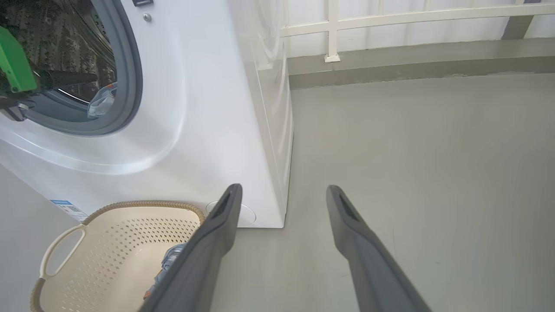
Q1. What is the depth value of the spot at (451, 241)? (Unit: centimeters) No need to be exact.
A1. About 41 cm.

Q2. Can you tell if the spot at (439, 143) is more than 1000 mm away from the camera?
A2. no

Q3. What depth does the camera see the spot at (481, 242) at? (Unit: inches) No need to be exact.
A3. Maybe 16 in.

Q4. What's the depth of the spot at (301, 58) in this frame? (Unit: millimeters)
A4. I'd say 1024 mm.

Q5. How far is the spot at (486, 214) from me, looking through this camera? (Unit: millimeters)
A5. About 439 mm.

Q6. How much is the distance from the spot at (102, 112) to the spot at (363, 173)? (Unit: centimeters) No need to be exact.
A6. approx 59 cm

